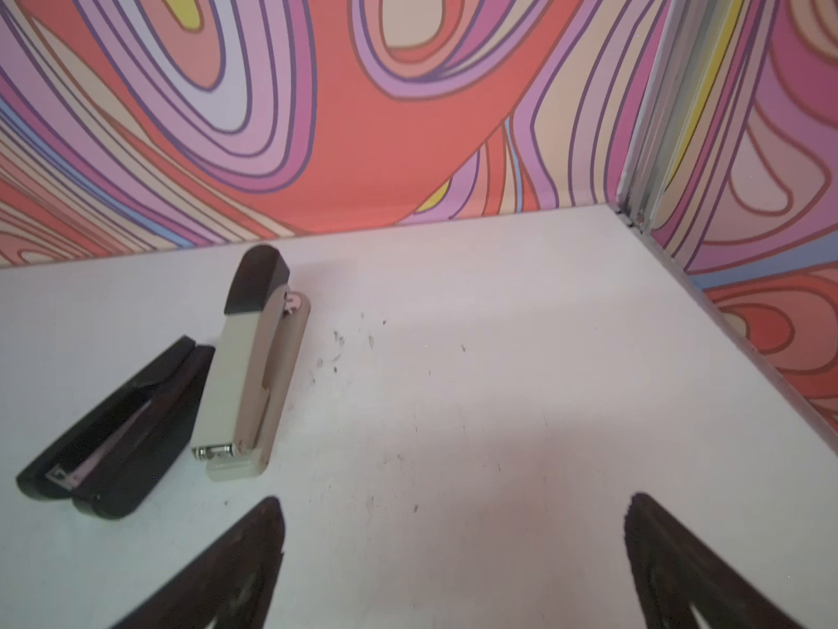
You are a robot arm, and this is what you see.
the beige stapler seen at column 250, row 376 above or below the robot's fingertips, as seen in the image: above
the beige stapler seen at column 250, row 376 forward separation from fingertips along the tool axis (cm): 11.8
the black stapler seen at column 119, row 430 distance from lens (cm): 21.2
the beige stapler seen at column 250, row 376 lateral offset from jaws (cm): 13.2 to the left
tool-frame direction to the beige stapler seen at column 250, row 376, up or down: down
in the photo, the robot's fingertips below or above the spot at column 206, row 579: above
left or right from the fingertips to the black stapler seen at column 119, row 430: left
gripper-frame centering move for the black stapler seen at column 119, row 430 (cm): 20.6 to the left; 6.6 down
